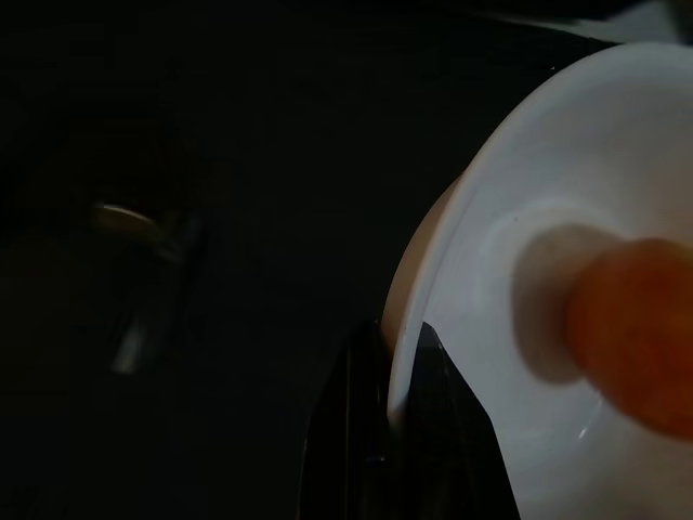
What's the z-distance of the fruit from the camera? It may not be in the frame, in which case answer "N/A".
13 cm
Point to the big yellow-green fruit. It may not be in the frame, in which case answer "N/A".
N/A
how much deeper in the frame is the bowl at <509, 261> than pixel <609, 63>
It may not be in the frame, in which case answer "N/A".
5 cm
